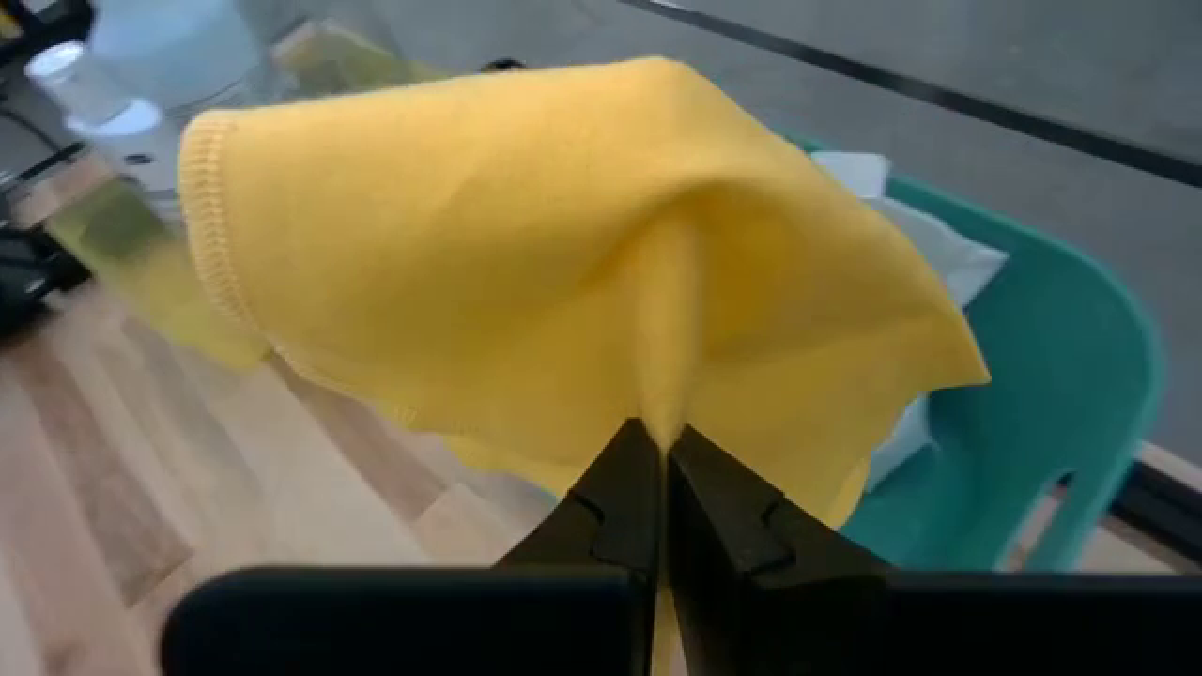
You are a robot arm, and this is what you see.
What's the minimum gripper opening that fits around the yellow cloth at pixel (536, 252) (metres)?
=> 0.084m
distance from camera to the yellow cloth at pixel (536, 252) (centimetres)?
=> 10.5cm
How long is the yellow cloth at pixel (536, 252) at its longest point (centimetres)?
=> 15.2cm
